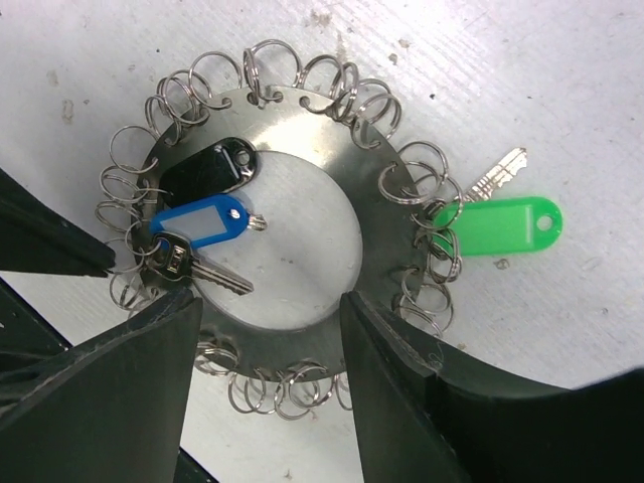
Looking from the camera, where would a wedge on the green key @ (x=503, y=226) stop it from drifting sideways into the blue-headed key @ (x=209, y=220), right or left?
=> left
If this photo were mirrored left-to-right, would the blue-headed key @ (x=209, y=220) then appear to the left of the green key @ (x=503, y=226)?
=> no
